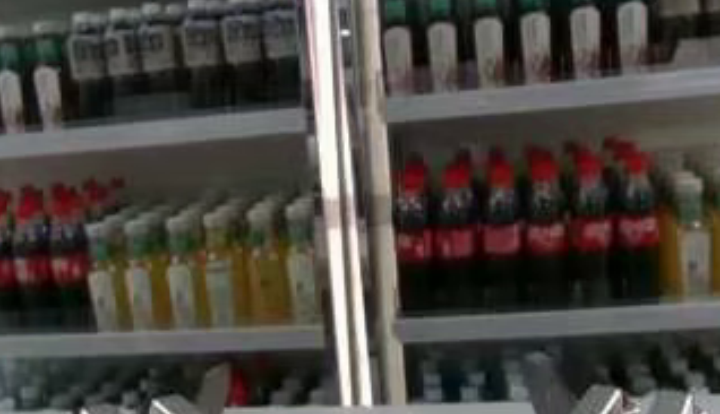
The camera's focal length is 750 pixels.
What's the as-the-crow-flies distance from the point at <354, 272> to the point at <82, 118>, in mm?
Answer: About 591 mm apart.
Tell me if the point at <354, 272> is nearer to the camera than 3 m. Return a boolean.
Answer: true
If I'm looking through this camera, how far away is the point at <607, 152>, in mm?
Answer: Roughly 1320 mm from the viewpoint.
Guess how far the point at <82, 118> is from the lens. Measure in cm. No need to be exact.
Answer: 134 cm or so.
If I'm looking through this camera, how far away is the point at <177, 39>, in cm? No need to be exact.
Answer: I'd estimate 128 cm.
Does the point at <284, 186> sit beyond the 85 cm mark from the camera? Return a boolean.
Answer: true
